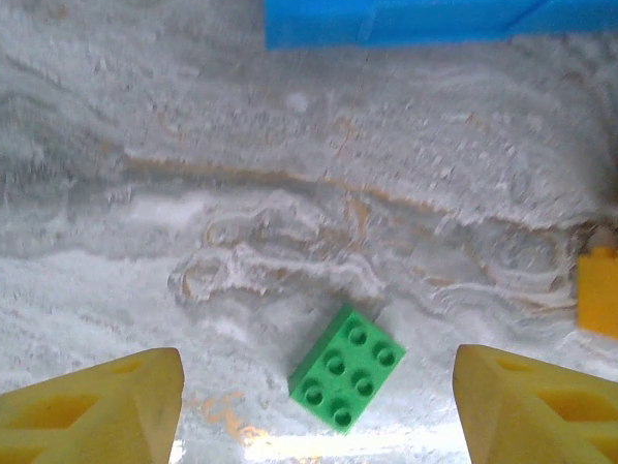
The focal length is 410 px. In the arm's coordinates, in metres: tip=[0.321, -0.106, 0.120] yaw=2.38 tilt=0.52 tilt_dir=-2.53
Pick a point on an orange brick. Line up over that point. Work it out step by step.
Orange brick: pixel (608, 291)
Where the gripper would land: (292, 301)
Gap right in the image ≈ 0.152 m
Gap up in the image ≈ 0.003 m
Image right, in the arm's axes = (cos(yaw), sin(yaw)) = (cos(2.38), sin(2.38)) = (-0.724, 0.690)
Image up, in the arm's axes = (-sin(yaw), cos(yaw)) = (-0.690, -0.724)
Move = gap right × image right + gap up × image up = 0.152 × (-0.724, 0.690) + 0.003 × (-0.690, -0.724) = (-0.112, 0.103) m
Target = tip + move = (0.321, -0.106) + (-0.112, 0.103) = (0.209, -0.003) m
Distance to move = √((-0.112)² + 0.103²) = 0.152 m
Lined up before the move (within 0.02 m)? 0.152 ≥ 0.02, so no
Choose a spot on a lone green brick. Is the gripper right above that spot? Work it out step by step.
Lone green brick: pixel (346, 370)
Where the gripper would land: (292, 301)
Gap right in the image ≈ 0.023 m
Gap up in the image ≈ -0.028 m
Image right, in the arm's axes = (cos(yaw), sin(yaw)) = (cos(2.38), sin(2.38)) = (-0.724, 0.690)
Image up, in the arm's axes = (-sin(yaw), cos(yaw)) = (-0.690, -0.724)
Move = gap right × image right + gap up × image up = 0.023 × (-0.724, 0.690) + (-0.028) × (-0.690, -0.724) = (0.003, 0.036) m
Target = tip + move = (0.321, -0.106) + (0.003, 0.036) = (0.324, -0.070) m
Distance to move = √(0.003² + 0.036²) = 0.036 m
Lined up (within 0.02 m)? 0.036 ≥ 0.02, so no
